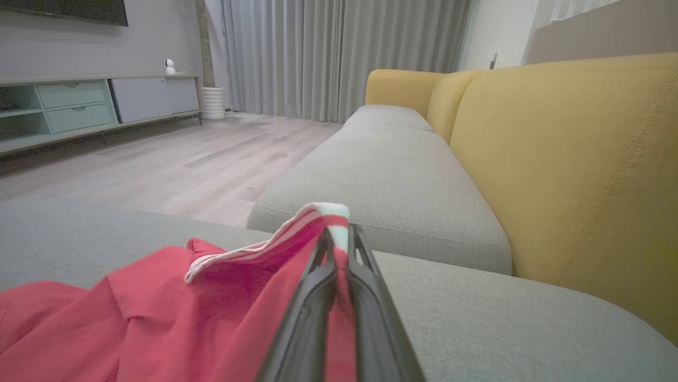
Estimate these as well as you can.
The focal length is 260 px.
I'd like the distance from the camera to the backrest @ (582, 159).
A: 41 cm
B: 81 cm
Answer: A
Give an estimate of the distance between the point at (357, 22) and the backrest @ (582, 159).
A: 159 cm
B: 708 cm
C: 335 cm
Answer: C
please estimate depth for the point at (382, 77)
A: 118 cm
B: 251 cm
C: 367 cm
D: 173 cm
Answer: B
